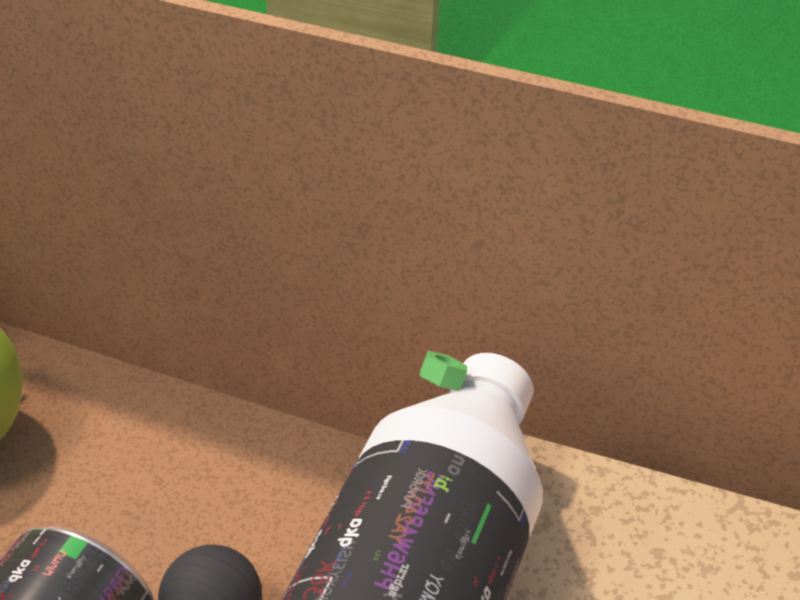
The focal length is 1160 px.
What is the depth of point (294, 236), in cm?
51.0
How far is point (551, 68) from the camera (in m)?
2.410
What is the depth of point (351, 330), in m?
0.533
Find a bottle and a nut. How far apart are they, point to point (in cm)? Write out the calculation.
Bottle: at (434, 500), depth ≈ 37.2 cm
Nut: at (443, 370), depth ≈ 42.7 cm
Difference in the image plane ≈ 3.9 cm
Depth difference = 42.7 - 37.2 = 5.5 cm
Total distance = sqrt(difference in the image plane^2 + depth difference^2) = sqrt(3.9^2 + 5.5^2) = 6.7 cm
